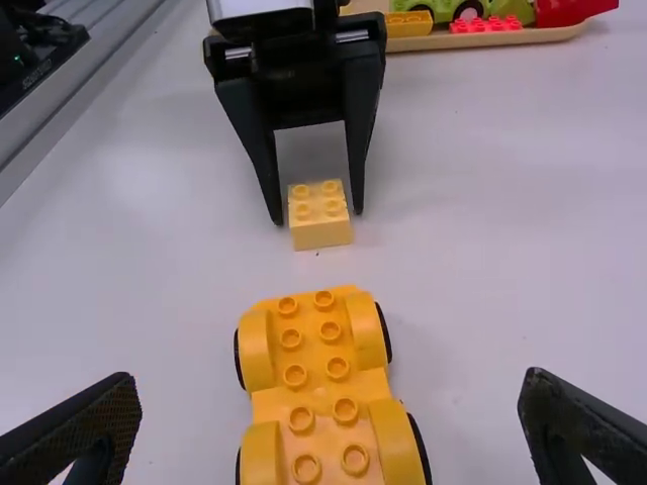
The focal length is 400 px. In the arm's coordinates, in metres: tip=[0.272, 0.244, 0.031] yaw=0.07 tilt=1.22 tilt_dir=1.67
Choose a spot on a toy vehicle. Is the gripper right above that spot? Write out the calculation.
Toy vehicle: pixel (313, 351)
Spot straight below the gripper: (339, 454)
Offset right in the picture: about -0.008 m
Offset up in the picture: about 0.039 m
Picture right, in the arm's axes = (cos(yaw), sin(yaw)) = (cos(0.07), sin(0.07)) = (0.998, 0.070)
Picture up, in the arm's axes = (-sin(yaw), cos(yaw)) = (-0.070, 0.998)
Move = offset right * picture right + offset up * picture up = -0.008 * (0.998, 0.070) + 0.039 * (-0.070, 0.998) = (-0.011, 0.038) m
Goal = tip + move = (0.272, 0.244) + (-0.011, 0.038) = (0.261, 0.282) m
Length of the move = sqrt((-0.011)^2 + 0.038^2) = 0.040 m
Lined up (within 0.02 m)? 0.040 >= 0.02, so no
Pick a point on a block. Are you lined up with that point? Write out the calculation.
Block: pixel (317, 211)
Spot straight below the gripper: (339, 454)
Offset right in the picture: about -0.009 m
Offset up in the picture: about 0.121 m
Picture right, in the arm's axes = (cos(yaw), sin(yaw)) = (cos(0.07), sin(0.07)) = (0.998, 0.070)
Picture up, in the arm's axes = (-sin(yaw), cos(yaw)) = (-0.070, 0.998)
Move = offset right * picture right + offset up * picture up = -0.009 * (0.998, 0.070) + 0.121 * (-0.070, 0.998) = (-0.017, 0.120) m
Goal = tip + move = (0.272, 0.244) + (-0.017, 0.120) = (0.255, 0.364) m
Length of the move = sqrt((-0.017)^2 + 0.120^2) = 0.121 m
Lined up (within 0.02 m)? 0.121 >= 0.02, so no
